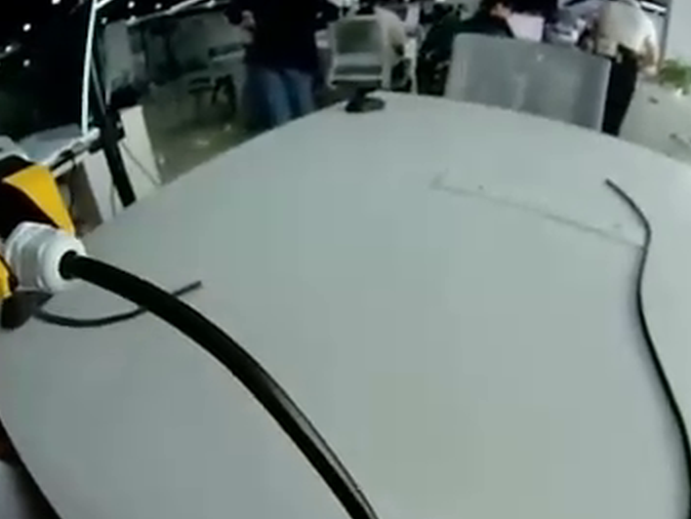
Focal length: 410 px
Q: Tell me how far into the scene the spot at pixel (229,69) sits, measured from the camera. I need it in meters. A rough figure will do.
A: Approximately 4.23 m.
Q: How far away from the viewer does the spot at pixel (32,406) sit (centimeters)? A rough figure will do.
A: It's 30 cm away.
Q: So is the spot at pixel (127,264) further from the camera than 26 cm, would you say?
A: yes
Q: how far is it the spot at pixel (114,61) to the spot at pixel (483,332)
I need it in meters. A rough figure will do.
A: About 5.36 m apart.
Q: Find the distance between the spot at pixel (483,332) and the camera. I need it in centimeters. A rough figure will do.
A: 33 cm from the camera.
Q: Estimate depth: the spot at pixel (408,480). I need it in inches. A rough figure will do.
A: The camera is 9 in from the spot at pixel (408,480).
